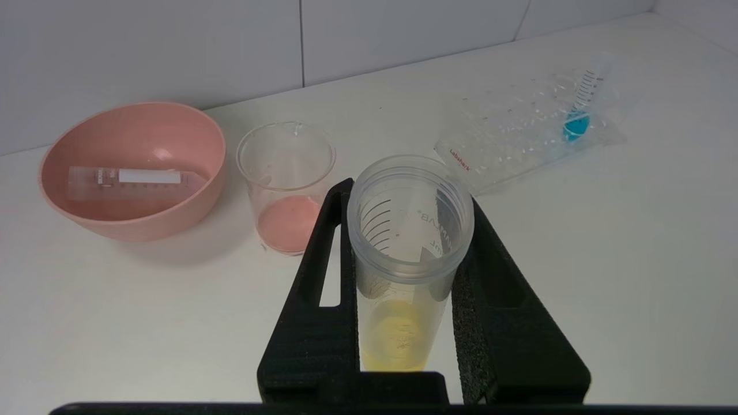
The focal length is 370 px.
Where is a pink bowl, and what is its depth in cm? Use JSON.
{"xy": [159, 136], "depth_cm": 38.6}
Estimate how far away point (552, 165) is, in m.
0.47
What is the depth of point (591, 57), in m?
0.64
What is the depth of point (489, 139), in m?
0.49
